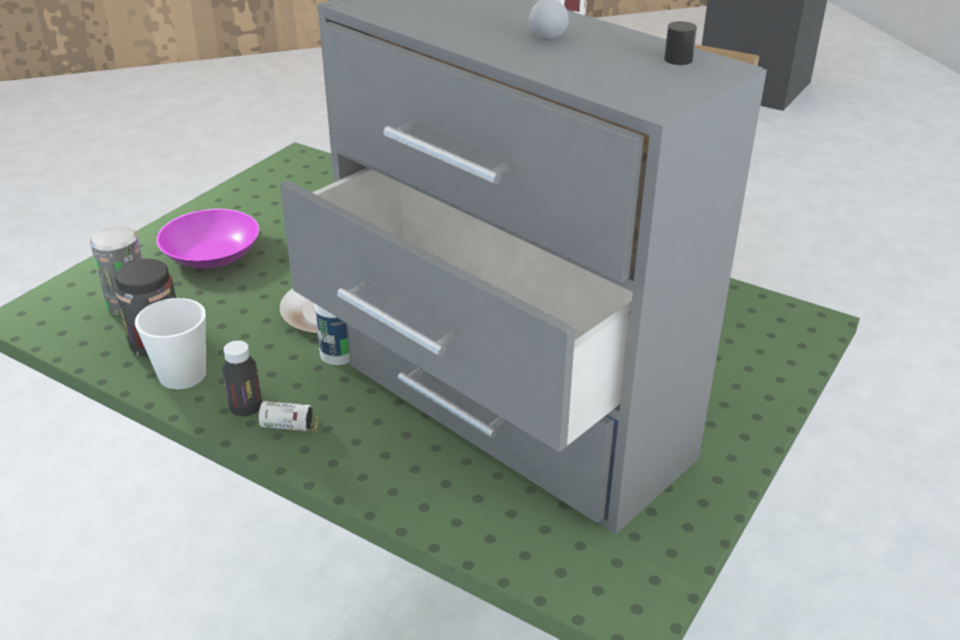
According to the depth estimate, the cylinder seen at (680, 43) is 3.2 feet from the camera.
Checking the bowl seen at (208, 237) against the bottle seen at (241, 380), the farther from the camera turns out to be the bowl.
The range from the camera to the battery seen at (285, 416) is 4.2 feet.
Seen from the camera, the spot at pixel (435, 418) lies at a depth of 4.3 feet.
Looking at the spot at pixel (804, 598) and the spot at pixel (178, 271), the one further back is the spot at pixel (804, 598).
